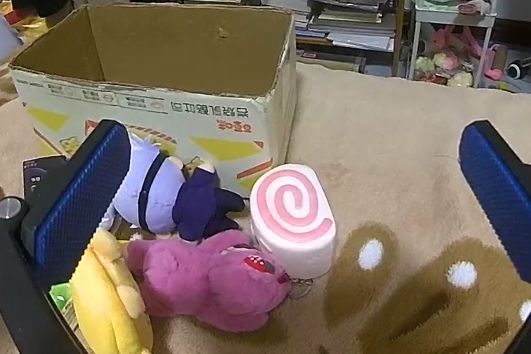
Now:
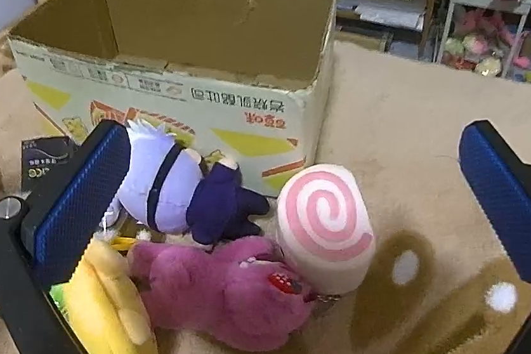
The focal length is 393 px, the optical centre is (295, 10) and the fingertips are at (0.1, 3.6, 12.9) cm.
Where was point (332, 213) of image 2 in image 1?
[296, 203]
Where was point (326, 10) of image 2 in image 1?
[284, 31]
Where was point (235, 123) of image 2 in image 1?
[210, 130]
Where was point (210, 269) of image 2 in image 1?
[195, 258]
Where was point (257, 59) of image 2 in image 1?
[227, 78]
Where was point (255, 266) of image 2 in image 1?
[234, 252]
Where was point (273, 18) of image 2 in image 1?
[240, 42]
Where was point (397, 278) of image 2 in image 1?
[364, 263]
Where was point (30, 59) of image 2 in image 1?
[29, 86]
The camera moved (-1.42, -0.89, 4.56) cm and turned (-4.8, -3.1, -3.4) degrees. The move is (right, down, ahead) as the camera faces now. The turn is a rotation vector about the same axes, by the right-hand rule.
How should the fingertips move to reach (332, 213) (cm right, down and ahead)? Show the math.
Match in image 1: (296, 203)
Lens distortion: significant, but it mostly cancels in the depth
Corrected for the turn = (296, 203) rotated by (4.8, 3.1, 3.4) degrees = (307, 164)
Shift in y = 164 - 213 = -49 px
Pixels from centre = 164 - 10 = 154 px
Depth = (focal length * move down - pixels from centre * move ahead) / shift = (393 * (-0.89) - 154 * 4.56) / (-49) = (-349.77 - 702.24) / (-49) = -1052.01 / (-49) = 21.5 cm
Right of the camera: about 2.2 cm
Down from the camera: about 12.4 cm
From the fingertips = (right, down, depth) - fingertips = (2.2, 12.4, 21.5) - (0.1, 3.6, 12.9) = (2.1, 8.8, 8.6) cm
Between the fingers? no
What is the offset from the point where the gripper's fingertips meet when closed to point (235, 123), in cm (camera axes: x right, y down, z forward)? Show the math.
Match in image 1: (210, 130)
Lens distortion: too large to triangulate
Depth: about 23.4 cm
Right of the camera: about -3.7 cm
Down from the camera: about 7.0 cm
From the fingertips = (right, down, depth) - fingertips = (-3.7, 7.0, 23.4) - (0.1, 3.6, 12.9) = (-3.8, 3.4, 10.5) cm
Between the fingers? no
